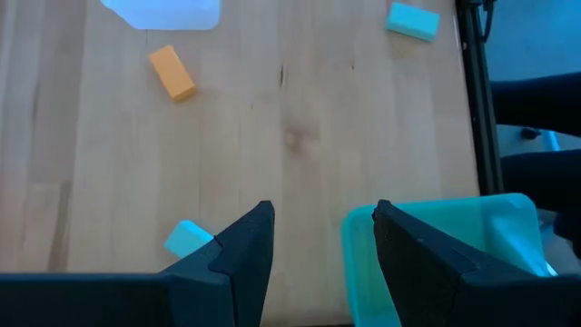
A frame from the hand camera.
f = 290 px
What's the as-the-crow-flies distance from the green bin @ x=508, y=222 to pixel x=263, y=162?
27.3 cm.

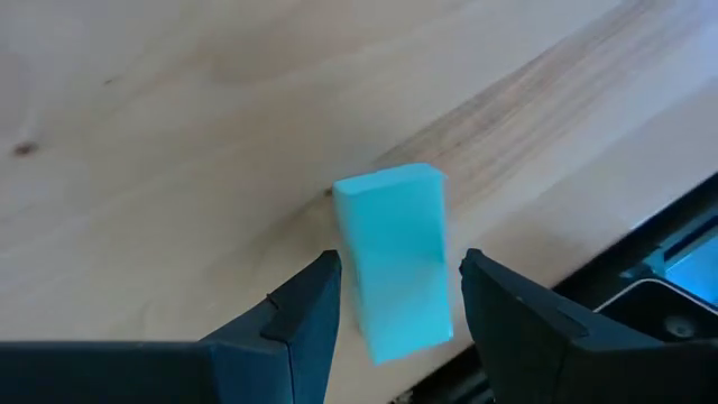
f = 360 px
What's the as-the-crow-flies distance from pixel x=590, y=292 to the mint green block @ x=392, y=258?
10.9 cm.

